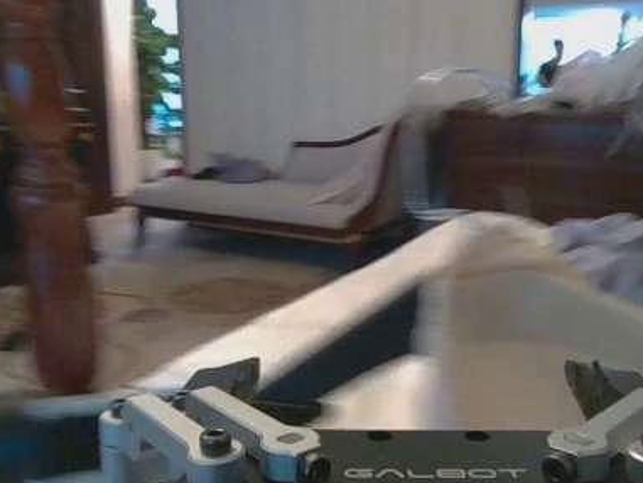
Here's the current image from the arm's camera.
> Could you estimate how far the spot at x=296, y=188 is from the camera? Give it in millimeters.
approximately 3937 millimeters
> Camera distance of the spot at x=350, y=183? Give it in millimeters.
approximately 3384 millimeters
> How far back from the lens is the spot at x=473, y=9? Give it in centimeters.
approximately 352.8 centimeters
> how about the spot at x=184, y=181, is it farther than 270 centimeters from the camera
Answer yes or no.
yes
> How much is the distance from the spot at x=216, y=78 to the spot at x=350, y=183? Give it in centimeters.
approximately 164.4 centimeters
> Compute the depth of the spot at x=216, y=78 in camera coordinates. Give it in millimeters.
approximately 4533 millimeters
